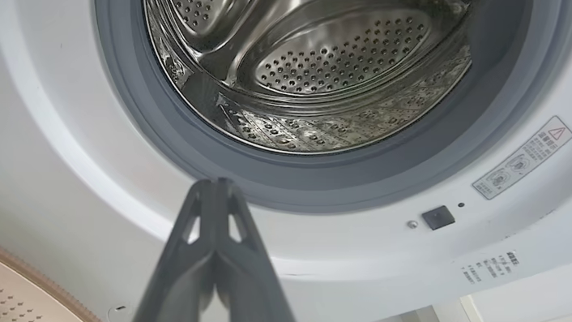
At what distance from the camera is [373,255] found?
1.410ft

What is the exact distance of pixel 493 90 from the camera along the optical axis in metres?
0.335

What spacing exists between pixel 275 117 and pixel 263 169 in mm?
330

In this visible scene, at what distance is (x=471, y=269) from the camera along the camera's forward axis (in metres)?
0.407

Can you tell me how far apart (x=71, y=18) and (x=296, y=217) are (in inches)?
10.83

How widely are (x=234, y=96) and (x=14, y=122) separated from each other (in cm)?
44.0

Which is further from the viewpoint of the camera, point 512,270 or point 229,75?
point 229,75

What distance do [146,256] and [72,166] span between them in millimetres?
132

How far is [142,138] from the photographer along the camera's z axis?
36.9 cm

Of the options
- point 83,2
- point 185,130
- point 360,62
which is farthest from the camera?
point 360,62

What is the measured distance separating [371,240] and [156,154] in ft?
0.759

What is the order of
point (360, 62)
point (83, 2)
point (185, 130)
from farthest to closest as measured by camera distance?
point (360, 62), point (185, 130), point (83, 2)

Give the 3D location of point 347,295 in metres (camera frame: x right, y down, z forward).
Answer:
(0.064, 0.145, 0.442)

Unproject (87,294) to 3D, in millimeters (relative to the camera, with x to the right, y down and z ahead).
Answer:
(-260, 178, 492)

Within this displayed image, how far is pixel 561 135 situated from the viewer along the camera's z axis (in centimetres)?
34.2

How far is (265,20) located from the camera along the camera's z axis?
0.677 m

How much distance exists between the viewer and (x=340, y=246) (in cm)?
42.9

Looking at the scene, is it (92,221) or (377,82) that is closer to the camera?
(92,221)

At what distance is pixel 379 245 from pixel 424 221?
0.166ft

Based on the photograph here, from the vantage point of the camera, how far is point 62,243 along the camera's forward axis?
436mm

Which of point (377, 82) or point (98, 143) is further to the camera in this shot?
point (377, 82)

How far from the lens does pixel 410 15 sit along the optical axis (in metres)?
0.675

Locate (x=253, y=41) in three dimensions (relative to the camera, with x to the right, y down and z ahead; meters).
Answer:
(-0.056, -0.206, 0.697)
